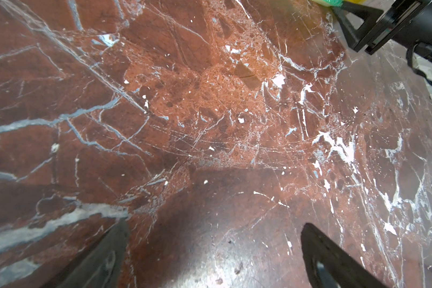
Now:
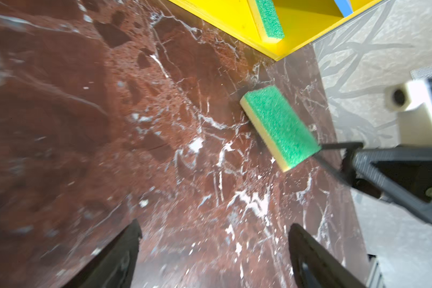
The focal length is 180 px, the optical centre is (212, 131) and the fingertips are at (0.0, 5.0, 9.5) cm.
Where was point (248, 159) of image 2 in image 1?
[329, 103]
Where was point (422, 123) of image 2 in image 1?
out of view
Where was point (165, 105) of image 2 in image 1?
[249, 42]
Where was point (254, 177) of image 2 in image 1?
[337, 122]
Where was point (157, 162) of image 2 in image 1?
[248, 89]
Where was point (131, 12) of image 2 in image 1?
out of view
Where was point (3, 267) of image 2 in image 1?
[156, 139]
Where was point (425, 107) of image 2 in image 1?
out of view
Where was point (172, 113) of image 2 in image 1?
[256, 50]
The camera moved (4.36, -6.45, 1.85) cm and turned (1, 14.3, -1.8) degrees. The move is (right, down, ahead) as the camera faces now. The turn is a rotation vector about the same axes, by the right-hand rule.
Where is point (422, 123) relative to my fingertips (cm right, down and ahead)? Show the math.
Match in image 1: out of view, so can't triangulate
Depth by eye: about 20.3 cm
Right of the camera = (x - centre x) * depth / focal length = (422 - 212) * 20.3 / 180 = 23.7 cm
Down from the camera = (y - centre y) * depth / focal length = (123 - 131) * 20.3 / 180 = -0.9 cm
Offset = (right, down, depth) - fingertips = (23.7, -0.9, 20.3) - (0.0, 5.0, 9.5) = (23.7, -5.9, 10.8) cm
Between the fingers? no
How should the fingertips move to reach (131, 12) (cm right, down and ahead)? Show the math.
Match in image 1: out of view, so can't triangulate
Depth by eye: about 19.0 cm
Right of the camera: about -8.6 cm
Down from the camera: about -11.8 cm
Offset = (right, down, depth) - fingertips = (-8.6, -11.8, 19.0) - (0.0, 5.0, 9.5) = (-8.6, -16.8, 9.5) cm
Between the fingers? no
